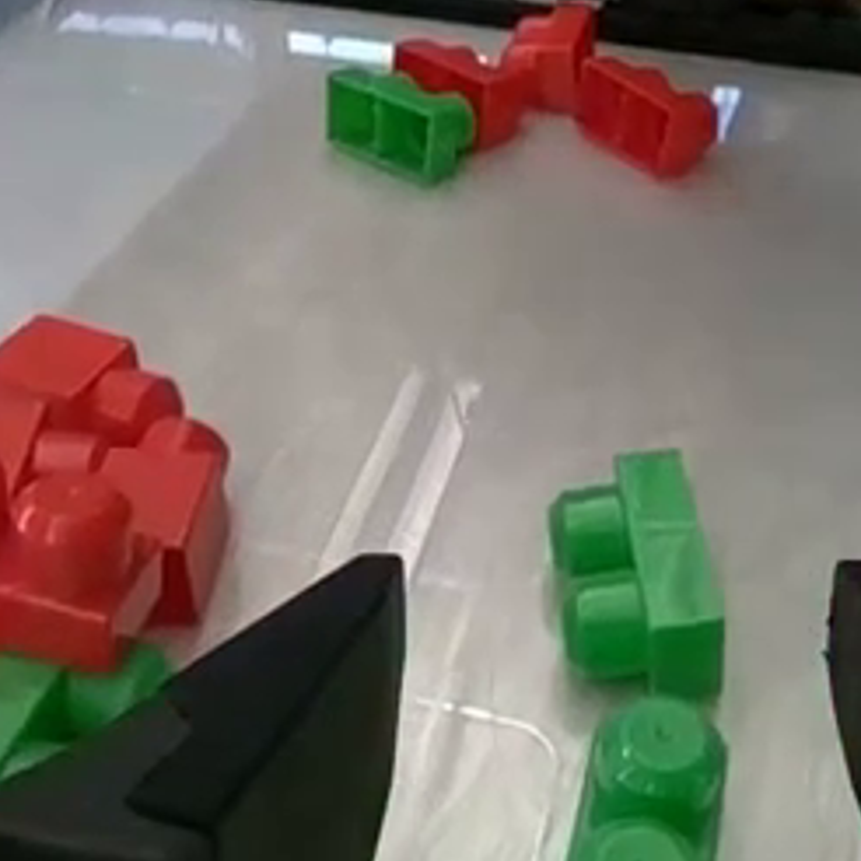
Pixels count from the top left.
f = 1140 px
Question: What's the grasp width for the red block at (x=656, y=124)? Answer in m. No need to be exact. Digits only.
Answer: 0.04

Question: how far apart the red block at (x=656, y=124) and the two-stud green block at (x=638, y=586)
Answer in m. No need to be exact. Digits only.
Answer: 0.28

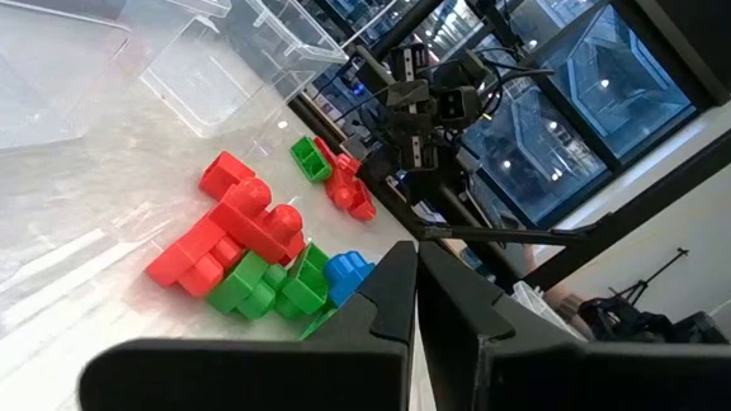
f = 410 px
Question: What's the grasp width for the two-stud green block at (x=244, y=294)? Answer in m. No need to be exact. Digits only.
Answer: 0.05

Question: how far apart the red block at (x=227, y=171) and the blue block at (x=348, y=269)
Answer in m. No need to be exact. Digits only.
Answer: 0.14

